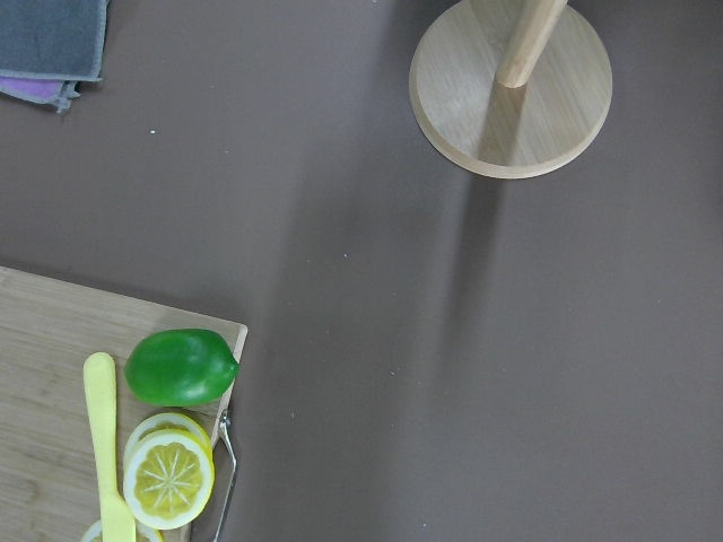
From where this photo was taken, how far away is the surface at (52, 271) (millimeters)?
Roughly 393mm.
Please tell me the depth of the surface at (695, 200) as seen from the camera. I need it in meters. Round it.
The surface at (695, 200) sits about 0.38m away.
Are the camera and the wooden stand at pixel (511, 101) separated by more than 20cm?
yes
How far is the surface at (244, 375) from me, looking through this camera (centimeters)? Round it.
Around 37cm.
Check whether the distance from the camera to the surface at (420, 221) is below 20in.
yes
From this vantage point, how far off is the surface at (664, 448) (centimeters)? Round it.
The depth is 35cm.
